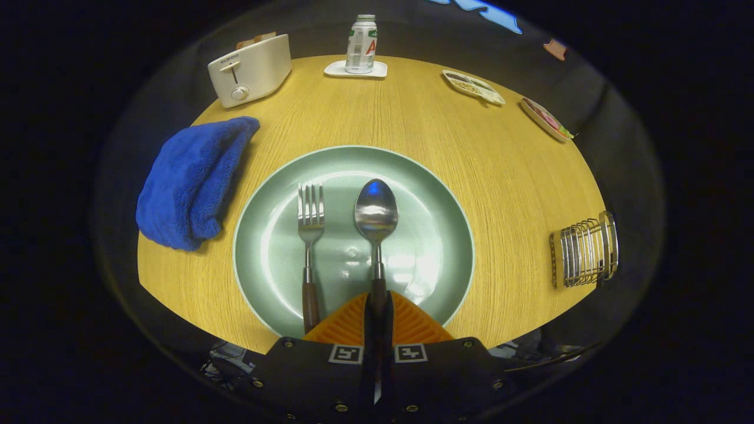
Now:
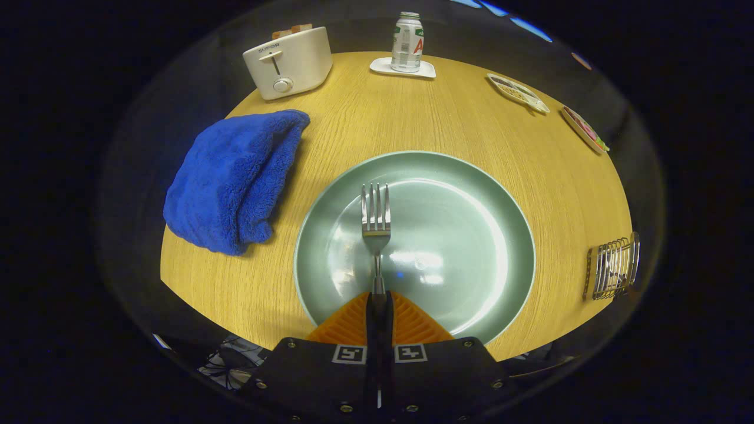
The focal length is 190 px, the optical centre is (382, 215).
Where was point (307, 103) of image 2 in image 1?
[261, 109]
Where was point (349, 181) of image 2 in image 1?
[285, 177]
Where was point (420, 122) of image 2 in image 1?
[360, 120]
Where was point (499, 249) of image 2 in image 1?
[436, 238]
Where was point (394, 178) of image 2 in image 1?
[328, 172]
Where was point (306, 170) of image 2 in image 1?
[251, 171]
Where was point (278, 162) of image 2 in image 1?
[225, 165]
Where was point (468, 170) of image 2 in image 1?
[396, 160]
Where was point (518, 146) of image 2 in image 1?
[464, 137]
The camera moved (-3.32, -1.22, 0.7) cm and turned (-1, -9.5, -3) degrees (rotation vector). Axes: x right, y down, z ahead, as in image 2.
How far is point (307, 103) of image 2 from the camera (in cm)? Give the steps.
Same point in image 1: (261, 109)
Lens distortion: too large to triangulate
Estimated depth ≈ 22.5 cm
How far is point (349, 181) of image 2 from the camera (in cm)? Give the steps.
Same point in image 1: (285, 177)
Lens distortion: too large to triangulate
Estimated depth ≈ 14.9 cm
